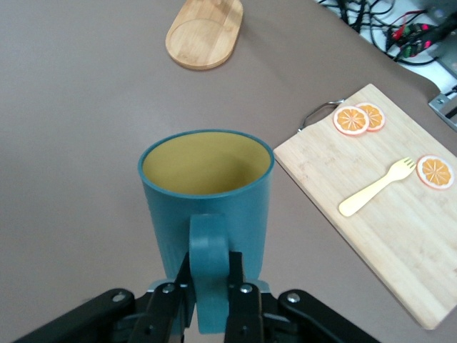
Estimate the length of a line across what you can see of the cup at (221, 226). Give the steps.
True size ≈ 7.0 cm
Endpoints: (157, 244), (267, 215)
Size in the image = √((267 − 157)² + (244 − 215)²) = 114 px
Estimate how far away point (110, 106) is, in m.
0.50
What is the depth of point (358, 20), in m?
0.59
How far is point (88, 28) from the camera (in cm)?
57.4
